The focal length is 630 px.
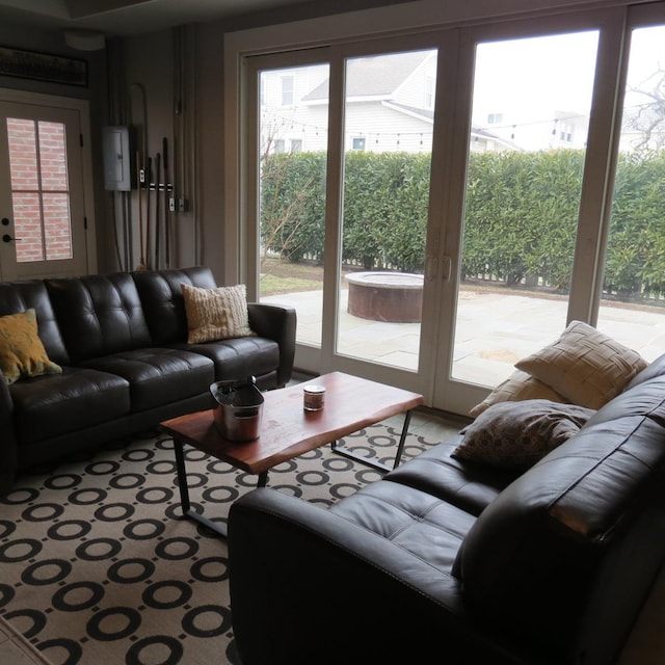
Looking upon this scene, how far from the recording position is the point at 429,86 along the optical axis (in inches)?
148

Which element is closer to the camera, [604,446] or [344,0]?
[604,446]

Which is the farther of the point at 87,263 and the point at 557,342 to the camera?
the point at 87,263

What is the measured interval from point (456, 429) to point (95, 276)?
2302mm

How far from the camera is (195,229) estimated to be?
510 centimetres

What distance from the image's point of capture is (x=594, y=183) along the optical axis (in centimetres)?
325

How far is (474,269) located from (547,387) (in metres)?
1.41

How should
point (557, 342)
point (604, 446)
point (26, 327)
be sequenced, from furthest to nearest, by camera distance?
point (26, 327), point (557, 342), point (604, 446)

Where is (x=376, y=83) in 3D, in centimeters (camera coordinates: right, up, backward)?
(28, 158, -400)

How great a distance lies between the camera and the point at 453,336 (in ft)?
12.7

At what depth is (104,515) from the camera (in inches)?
102

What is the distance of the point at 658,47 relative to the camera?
9.97 feet

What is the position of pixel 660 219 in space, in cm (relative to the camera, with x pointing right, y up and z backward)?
(163, 56, -312)

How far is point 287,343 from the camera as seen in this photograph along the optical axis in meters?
4.05

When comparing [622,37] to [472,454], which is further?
[622,37]

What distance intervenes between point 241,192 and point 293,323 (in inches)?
51.9

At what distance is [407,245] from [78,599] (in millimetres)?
2745

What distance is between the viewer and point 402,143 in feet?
12.9

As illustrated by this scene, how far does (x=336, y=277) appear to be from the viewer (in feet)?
14.3

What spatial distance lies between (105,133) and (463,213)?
11.2ft

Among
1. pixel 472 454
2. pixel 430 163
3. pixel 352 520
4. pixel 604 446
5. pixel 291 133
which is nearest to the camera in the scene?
pixel 604 446

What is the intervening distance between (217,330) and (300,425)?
1469mm

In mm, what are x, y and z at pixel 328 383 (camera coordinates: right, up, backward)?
(-18, -256, -3123)
